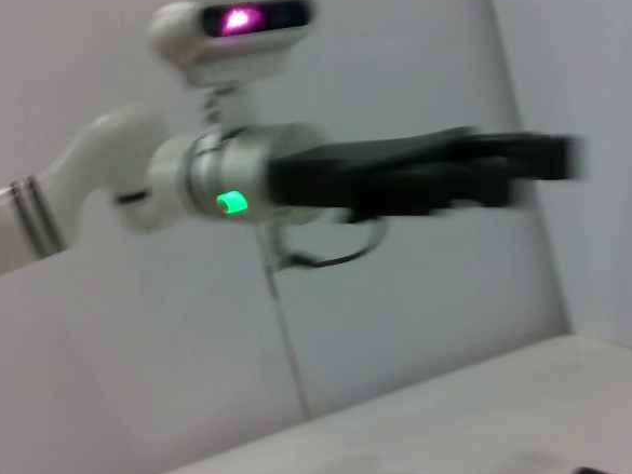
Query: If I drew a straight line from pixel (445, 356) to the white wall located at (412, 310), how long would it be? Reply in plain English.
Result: The real-world distance between pixel (445, 356) and the white wall located at (412, 310) is approximately 80 millimeters.
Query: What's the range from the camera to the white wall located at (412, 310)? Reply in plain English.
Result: The white wall located at (412, 310) has a depth from the camera of 859 millimeters.
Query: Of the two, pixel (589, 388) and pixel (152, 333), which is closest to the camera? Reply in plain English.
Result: In this photo, of pixel (589, 388) and pixel (152, 333), the one closer to the camera is pixel (589, 388).
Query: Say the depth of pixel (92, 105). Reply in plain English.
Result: Measured from the camera, pixel (92, 105) is 773 millimeters away.
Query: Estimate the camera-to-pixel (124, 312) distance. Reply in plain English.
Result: Measured from the camera, pixel (124, 312) is 801 millimeters away.
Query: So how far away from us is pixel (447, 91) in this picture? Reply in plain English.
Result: Pixel (447, 91) appears at a camera distance of 842 millimeters.
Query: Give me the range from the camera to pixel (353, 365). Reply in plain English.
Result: Pixel (353, 365) sits 852 millimeters from the camera.
